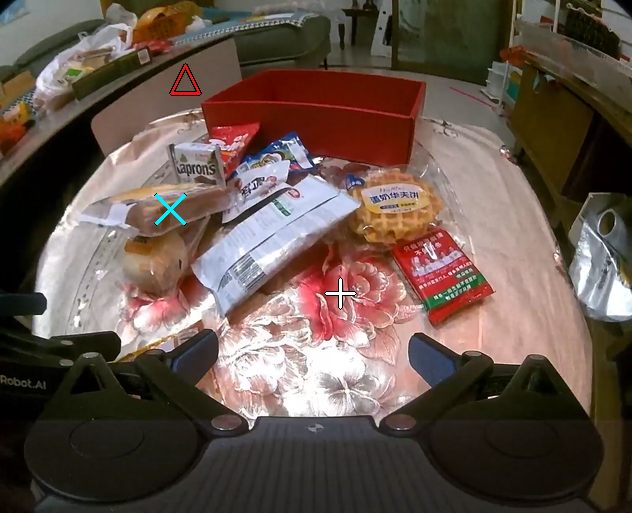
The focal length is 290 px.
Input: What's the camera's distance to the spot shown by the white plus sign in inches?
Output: 9.0 inches.
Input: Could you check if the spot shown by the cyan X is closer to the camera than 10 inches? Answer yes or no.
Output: Yes.
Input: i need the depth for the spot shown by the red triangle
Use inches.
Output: 20.5 inches.
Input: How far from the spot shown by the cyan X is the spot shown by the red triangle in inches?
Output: 20.4 inches.
